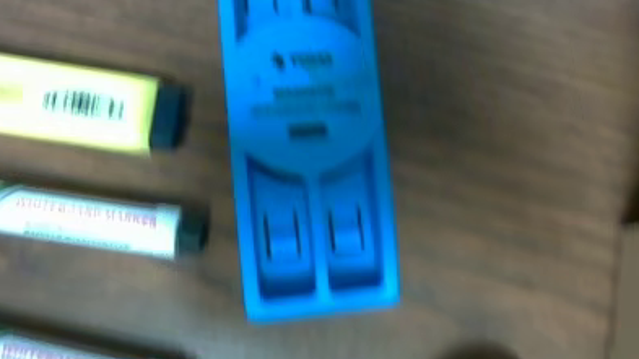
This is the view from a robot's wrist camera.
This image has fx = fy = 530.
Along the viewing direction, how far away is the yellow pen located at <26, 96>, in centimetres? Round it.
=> about 18 centimetres
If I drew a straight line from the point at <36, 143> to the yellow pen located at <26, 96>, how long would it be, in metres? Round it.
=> about 0.02 metres
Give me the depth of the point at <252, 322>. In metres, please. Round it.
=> about 0.19 metres
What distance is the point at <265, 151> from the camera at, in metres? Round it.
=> about 0.17 metres
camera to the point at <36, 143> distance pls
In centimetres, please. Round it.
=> about 19 centimetres
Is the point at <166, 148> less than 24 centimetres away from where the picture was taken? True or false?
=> true
